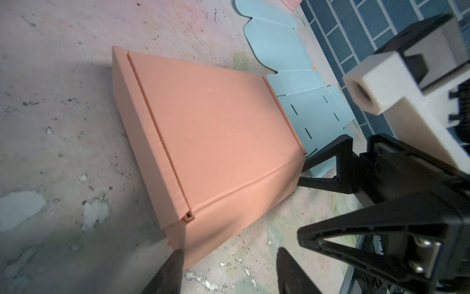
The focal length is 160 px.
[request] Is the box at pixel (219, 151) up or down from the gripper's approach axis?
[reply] You'd move up.
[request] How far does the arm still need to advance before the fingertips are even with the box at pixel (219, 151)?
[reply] It's 48 mm.
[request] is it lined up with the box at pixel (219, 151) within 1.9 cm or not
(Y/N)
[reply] N
